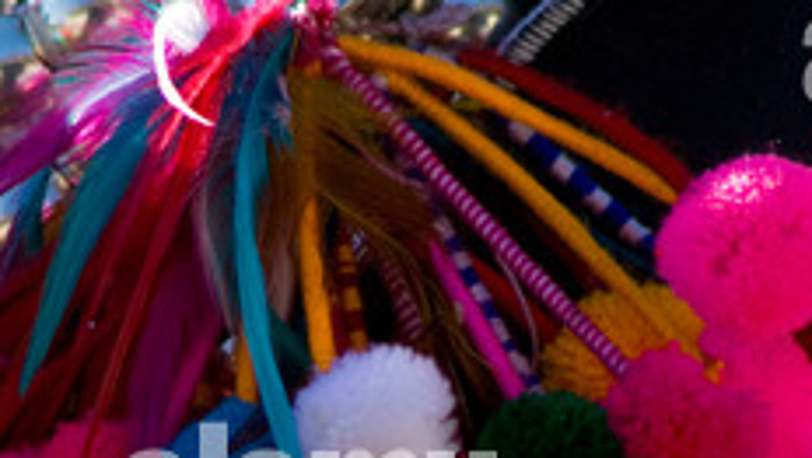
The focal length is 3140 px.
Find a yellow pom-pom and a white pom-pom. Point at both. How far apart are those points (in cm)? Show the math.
Yellow pom-pom: at (617, 330), depth: about 51.1 cm
White pom-pom: at (379, 435), depth: about 47.8 cm
Difference across the image: about 4.3 cm
Depth difference = 51.1 - 47.8 = 3.3 cm
Straight-line distance = sqrt(difference across the image^2 + depth difference^2) = sqrt(4.3^2 + 3.3^2) = 5.4 cm
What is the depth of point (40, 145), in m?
0.509
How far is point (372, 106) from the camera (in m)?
0.506
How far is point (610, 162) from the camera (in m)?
0.517
